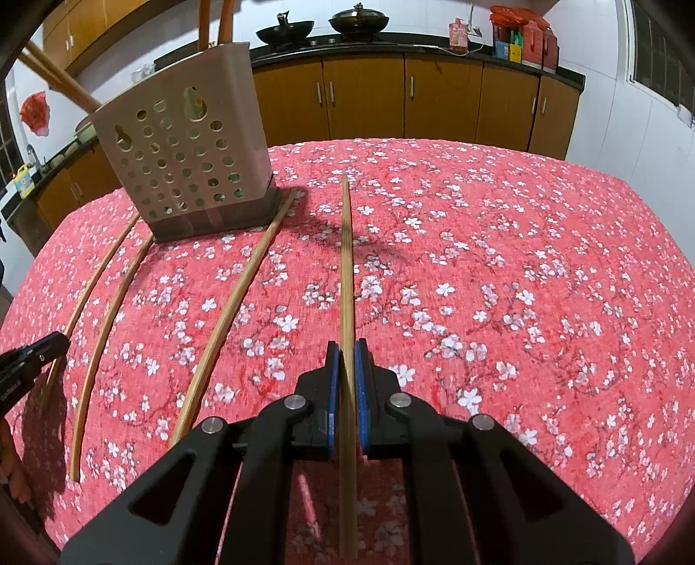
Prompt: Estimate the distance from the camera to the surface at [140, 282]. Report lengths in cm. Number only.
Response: 17.6

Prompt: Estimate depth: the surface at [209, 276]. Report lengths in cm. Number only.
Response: 17.3

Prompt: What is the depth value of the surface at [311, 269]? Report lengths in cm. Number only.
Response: 17.0

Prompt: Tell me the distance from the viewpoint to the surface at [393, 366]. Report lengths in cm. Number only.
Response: 12.4

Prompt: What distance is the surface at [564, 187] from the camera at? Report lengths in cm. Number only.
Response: 23.9

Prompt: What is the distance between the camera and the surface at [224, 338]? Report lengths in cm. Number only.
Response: 14.0

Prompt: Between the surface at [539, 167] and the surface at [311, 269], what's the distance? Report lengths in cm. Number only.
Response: 33.4

